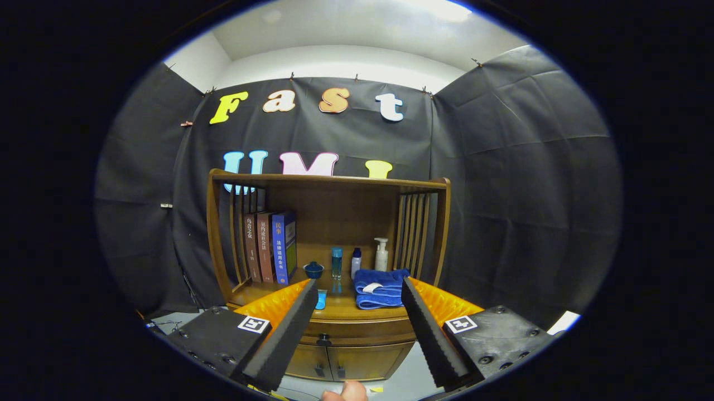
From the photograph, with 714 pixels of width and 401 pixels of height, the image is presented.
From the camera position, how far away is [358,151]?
1.05 metres

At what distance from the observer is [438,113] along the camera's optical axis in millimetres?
1123

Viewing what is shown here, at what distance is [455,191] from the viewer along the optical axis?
0.99 m

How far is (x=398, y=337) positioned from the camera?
0.38m

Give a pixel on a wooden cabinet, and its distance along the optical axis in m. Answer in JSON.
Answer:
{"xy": [329, 223], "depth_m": 0.693}

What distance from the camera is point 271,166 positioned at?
95.4 centimetres

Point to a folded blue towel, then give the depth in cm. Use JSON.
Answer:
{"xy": [379, 288], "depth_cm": 44.2}

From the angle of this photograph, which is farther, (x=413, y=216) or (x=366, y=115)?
(x=366, y=115)

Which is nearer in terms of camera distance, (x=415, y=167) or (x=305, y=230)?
(x=305, y=230)

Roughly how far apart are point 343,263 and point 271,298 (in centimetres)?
63.4

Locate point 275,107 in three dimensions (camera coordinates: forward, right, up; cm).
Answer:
(94.5, -57.3, 77.4)

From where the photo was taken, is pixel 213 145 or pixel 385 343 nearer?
pixel 385 343

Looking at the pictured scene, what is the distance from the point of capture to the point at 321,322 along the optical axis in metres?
0.35

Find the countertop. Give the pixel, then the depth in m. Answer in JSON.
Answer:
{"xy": [340, 307], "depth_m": 0.423}

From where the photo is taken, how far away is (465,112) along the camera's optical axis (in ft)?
2.81

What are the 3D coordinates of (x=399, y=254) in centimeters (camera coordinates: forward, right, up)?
(69.8, 15.2, -21.5)

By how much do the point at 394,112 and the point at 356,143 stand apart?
1.325 feet

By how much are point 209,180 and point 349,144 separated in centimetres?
86.1

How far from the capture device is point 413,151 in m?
1.11

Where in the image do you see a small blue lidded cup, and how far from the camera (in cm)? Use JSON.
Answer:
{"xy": [313, 270], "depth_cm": 58.1}

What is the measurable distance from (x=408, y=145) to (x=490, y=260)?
924 millimetres
